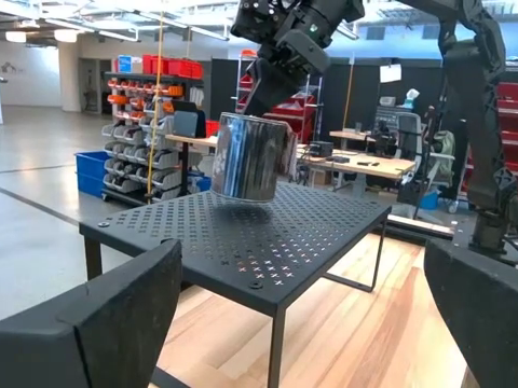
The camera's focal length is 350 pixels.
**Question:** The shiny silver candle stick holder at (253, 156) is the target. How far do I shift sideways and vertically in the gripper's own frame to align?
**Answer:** It's 3.6 cm to the left and 3.4 cm down.

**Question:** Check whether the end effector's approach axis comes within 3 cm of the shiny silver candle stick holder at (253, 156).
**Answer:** No.

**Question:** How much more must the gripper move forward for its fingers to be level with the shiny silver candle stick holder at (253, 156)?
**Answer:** 28.1 cm along the approach axis.

